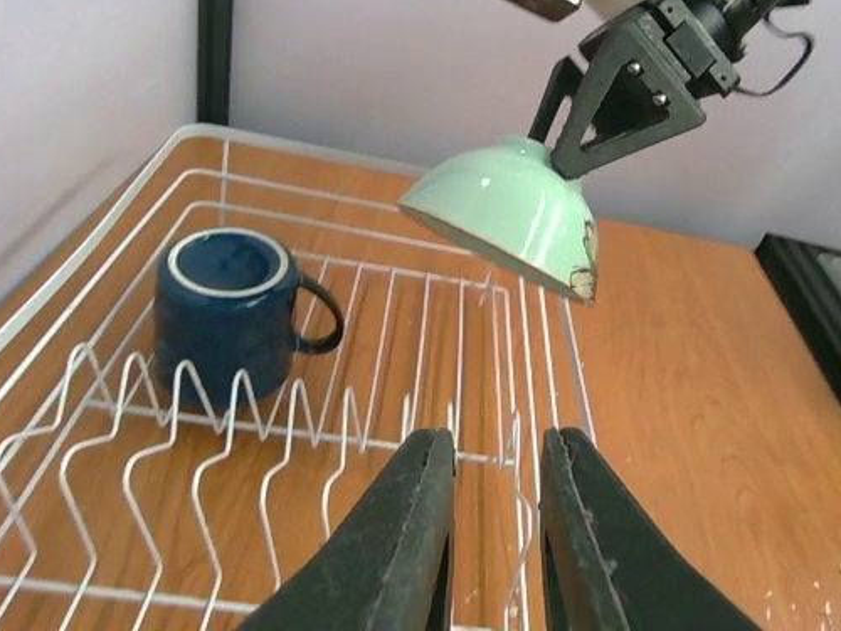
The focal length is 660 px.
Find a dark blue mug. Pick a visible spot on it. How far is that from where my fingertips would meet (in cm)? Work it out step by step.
Where the fingertips would meet: pixel (495, 470), depth: about 9.5 cm
Dark blue mug: pixel (226, 315), depth: about 37.9 cm
Ahead = object depth - fingertip depth = 37.9 - 9.5 = 28.4 cm
Right of the fingertips: about -15.1 cm
Down from the fingertips: about 1.5 cm
Straight-line distance = sqrt(ahead^2 + right^2 + down^2) = sqrt(28.4^2 + (-15.1)^2 + 1.5^2) = 32.2 cm
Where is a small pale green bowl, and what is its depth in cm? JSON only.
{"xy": [500, 202], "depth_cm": 31.8}
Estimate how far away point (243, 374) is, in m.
0.400
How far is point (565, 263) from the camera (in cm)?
32.1
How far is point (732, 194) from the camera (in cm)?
84.9
